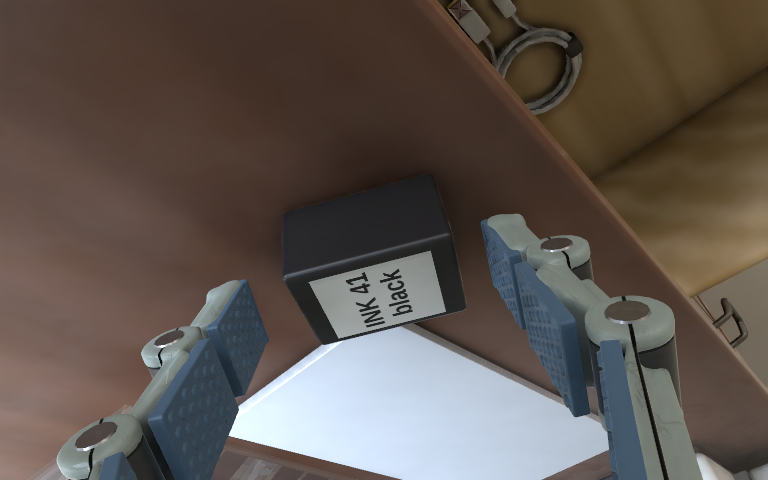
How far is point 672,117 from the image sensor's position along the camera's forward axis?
18.67 inches

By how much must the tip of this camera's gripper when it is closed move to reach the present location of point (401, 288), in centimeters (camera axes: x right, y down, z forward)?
(1.0, -0.4, 1.4)

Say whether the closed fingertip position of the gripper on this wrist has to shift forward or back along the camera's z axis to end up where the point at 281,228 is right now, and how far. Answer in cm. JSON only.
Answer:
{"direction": "forward", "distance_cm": 3.1}

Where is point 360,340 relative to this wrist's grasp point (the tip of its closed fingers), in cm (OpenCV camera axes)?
(-0.7, 2.5, 7.9)

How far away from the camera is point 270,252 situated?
20.9 cm

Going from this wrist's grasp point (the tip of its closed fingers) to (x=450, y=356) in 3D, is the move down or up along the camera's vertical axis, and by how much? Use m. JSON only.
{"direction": "down", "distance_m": 0.037}

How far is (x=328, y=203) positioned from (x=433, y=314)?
5.4 cm

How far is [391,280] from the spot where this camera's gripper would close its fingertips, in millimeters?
14

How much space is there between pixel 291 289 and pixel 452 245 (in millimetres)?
53

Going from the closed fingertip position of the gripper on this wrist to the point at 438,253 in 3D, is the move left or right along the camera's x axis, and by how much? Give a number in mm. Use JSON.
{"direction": "right", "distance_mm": 21}

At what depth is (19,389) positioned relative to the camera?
24.9 centimetres

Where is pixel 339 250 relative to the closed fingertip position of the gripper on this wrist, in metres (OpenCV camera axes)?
(-0.010, -0.017, 0.006)

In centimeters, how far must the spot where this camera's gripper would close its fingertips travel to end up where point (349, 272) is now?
1.3

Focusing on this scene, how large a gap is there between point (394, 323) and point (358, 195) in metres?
0.048

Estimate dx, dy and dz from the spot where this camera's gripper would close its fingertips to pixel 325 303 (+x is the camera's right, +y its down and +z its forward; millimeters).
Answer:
(-16, 1, 14)

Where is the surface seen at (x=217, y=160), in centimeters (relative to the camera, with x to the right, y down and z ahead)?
(-5.3, -2.5, 17.5)

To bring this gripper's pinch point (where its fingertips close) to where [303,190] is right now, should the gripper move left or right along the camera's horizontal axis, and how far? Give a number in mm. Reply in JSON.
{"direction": "left", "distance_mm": 24}

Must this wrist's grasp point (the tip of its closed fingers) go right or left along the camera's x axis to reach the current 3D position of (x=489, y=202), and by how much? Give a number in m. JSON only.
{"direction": "right", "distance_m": 0.044}

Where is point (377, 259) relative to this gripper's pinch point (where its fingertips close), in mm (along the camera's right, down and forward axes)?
(2, -14, 3)

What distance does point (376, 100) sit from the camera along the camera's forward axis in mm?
168
